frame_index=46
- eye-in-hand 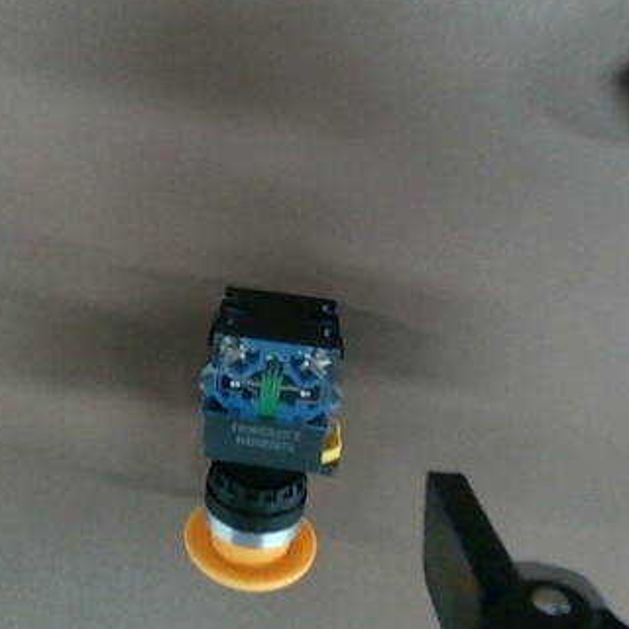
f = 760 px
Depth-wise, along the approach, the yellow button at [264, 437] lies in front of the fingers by 1.5 inches.
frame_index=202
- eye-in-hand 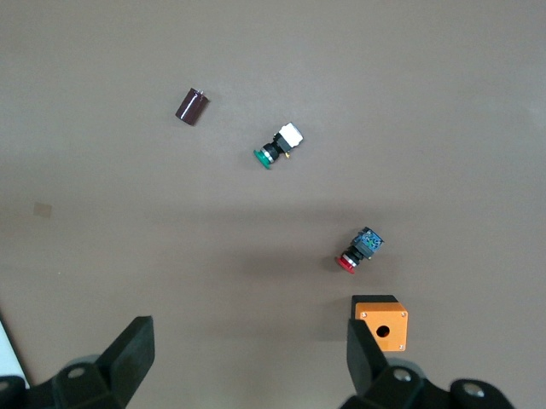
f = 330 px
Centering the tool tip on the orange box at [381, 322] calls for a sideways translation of 7.3 inches to the right.
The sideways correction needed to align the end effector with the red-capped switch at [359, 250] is 6.1 inches to the right.
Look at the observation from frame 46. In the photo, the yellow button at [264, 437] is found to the right of the gripper.
